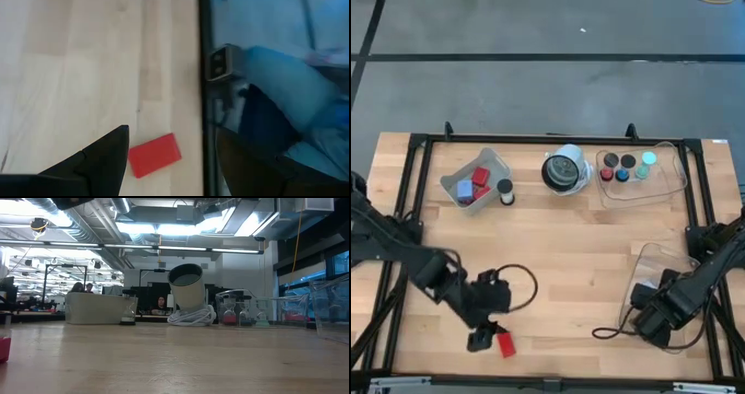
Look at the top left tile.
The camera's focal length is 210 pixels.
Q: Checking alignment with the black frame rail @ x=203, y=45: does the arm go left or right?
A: right
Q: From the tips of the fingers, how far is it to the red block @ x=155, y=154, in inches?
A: 5.6
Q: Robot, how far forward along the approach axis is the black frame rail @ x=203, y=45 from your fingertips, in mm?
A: 235
